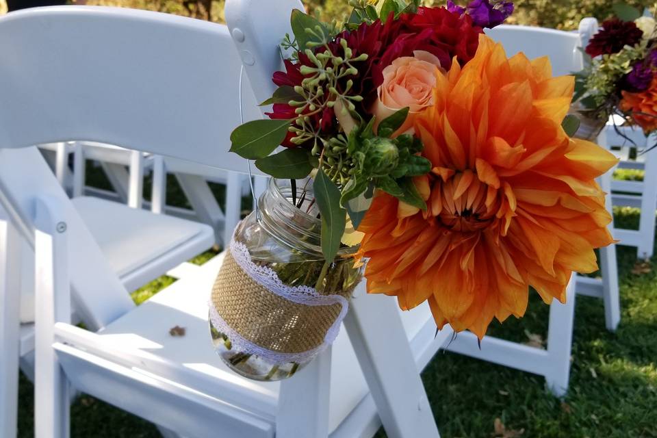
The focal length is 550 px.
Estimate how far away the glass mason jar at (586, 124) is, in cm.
130.7
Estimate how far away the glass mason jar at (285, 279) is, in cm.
57.4
